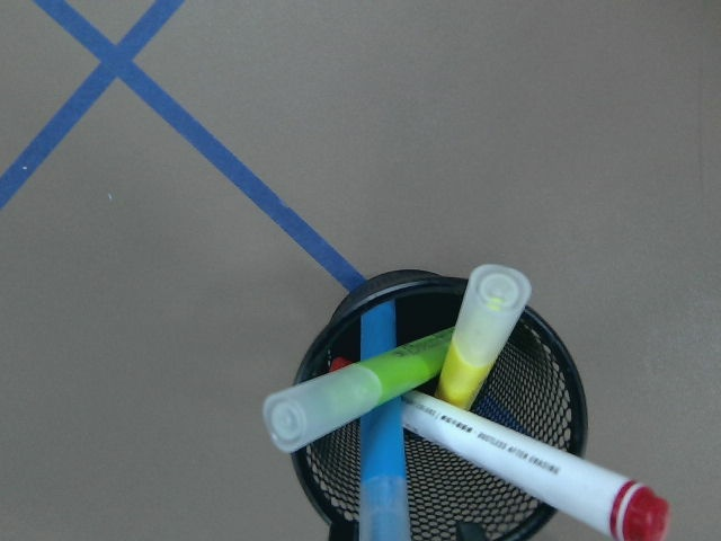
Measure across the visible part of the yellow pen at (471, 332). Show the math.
Physical size ≈ 1.5 cm
Endpoints: (455, 327), (503, 344)
Size in pixels = √((503 - 455)² + (344 - 327)²) = 51 px
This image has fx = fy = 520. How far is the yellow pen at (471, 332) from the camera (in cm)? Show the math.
Depth = focal length × physical size / size in pixels = 520 × 1.5 / 51 = 15.3 cm
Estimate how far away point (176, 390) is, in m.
0.253
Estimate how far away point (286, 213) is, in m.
0.249
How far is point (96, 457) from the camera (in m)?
0.254
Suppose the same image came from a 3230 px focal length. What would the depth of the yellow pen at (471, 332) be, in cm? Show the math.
Depth = focal length × physical size / size in pixels = 3230 × 1.5 / 51 = 95.0 cm
